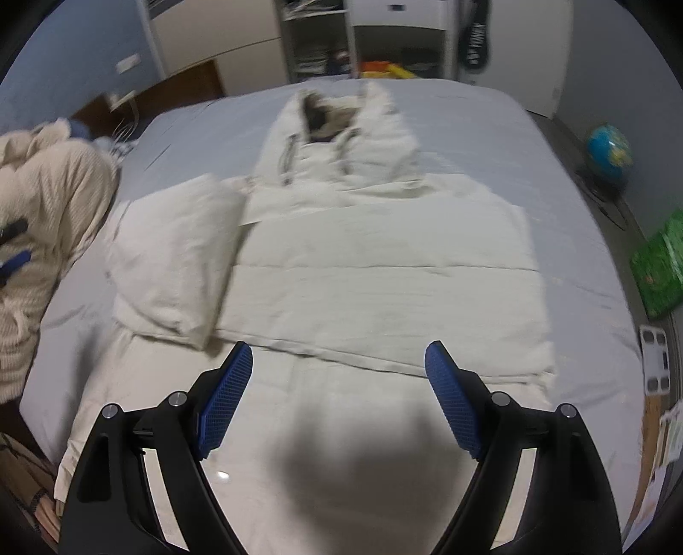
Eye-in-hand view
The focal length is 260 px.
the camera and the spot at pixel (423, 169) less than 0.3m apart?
No
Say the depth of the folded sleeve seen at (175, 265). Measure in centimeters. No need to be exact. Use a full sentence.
The camera sees the folded sleeve seen at (175, 265) at a depth of 22cm.
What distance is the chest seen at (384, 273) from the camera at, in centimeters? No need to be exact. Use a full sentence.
The chest seen at (384, 273) has a depth from the camera of 26cm.
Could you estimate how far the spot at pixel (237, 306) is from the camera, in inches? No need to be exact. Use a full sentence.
The camera is separated from the spot at pixel (237, 306) by 11in.
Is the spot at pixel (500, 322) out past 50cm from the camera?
No
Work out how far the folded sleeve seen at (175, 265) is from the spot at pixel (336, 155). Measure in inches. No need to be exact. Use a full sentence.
The Euclidean distance from the folded sleeve seen at (175, 265) to the spot at pixel (336, 155) measures 10in.
